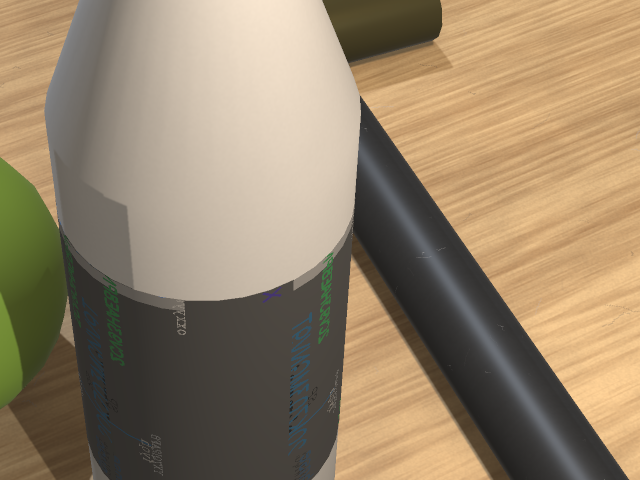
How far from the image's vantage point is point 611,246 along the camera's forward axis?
1.490ft

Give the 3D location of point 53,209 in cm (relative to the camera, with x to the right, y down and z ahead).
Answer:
(-8.1, -0.9, 45.7)

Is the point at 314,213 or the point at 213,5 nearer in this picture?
the point at 213,5

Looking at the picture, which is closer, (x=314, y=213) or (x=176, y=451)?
(x=314, y=213)

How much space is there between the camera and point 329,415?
336 millimetres

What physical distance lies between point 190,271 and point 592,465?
0.138 m

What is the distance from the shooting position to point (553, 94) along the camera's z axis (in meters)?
0.501

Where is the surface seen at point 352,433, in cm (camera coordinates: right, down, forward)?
(0.9, 5.2, 40.3)

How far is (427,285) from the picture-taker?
410 millimetres

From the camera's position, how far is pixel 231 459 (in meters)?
0.320

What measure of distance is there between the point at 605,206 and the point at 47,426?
0.184 meters

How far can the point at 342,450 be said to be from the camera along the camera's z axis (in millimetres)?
399

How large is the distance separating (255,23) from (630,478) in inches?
7.80

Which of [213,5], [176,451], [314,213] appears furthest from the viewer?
[176,451]

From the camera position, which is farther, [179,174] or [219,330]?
[219,330]

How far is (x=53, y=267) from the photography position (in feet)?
1.236

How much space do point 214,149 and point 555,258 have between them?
21.1 cm

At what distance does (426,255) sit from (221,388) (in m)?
0.126

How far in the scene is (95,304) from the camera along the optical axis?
11.63 inches

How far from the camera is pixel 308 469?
340mm

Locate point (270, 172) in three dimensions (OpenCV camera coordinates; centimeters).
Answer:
(-0.9, -1.2, 26.5)

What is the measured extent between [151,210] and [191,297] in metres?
0.023

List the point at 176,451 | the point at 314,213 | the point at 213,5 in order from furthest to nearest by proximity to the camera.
the point at 176,451
the point at 314,213
the point at 213,5
